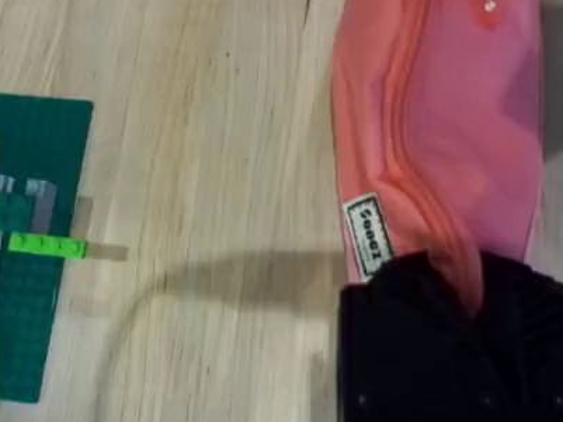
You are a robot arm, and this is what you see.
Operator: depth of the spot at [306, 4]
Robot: 29.0 cm
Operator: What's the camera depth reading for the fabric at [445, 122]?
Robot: 19.5 cm
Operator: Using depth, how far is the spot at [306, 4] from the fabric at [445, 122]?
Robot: 13.4 cm
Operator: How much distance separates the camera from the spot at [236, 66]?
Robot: 28.9 cm
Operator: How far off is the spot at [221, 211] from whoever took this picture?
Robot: 27.5 cm
